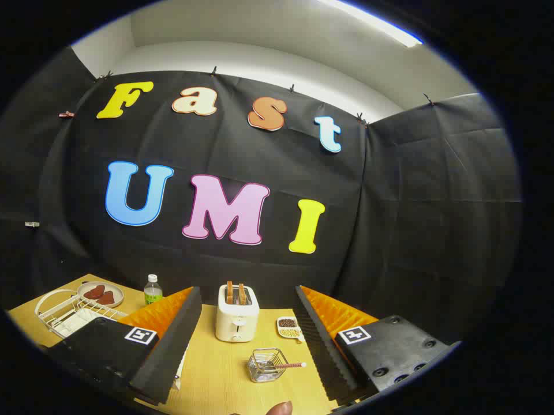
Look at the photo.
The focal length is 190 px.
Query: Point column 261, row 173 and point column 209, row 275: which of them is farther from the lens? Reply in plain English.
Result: Given point column 261, row 173 and point column 209, row 275, the farther one from the lens is point column 261, row 173.
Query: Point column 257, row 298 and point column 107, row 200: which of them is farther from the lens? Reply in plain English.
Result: Given point column 257, row 298 and point column 107, row 200, the farther one from the lens is point column 257, row 298.
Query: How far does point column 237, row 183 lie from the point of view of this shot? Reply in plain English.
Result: From the viewpoint of this photo, point column 237, row 183 is 30 inches away.
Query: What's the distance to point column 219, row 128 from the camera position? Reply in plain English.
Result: The camera sees point column 219, row 128 at a depth of 29 inches.
